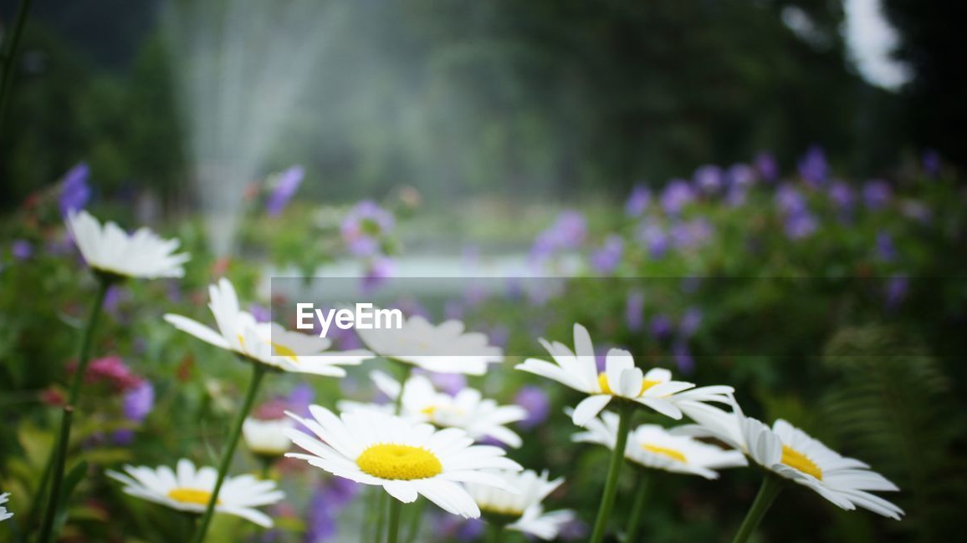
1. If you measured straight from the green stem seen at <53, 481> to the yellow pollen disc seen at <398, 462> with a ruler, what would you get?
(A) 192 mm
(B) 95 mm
(B)
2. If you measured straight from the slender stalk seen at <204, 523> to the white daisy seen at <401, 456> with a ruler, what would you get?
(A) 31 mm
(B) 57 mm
(B)
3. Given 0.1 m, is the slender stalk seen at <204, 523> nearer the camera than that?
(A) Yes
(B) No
(B)
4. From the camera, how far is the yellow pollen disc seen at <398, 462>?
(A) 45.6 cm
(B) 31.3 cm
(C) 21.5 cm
(C)
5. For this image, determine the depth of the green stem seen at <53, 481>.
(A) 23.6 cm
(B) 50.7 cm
(A)
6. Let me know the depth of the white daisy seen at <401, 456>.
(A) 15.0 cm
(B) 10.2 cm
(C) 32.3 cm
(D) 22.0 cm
(D)
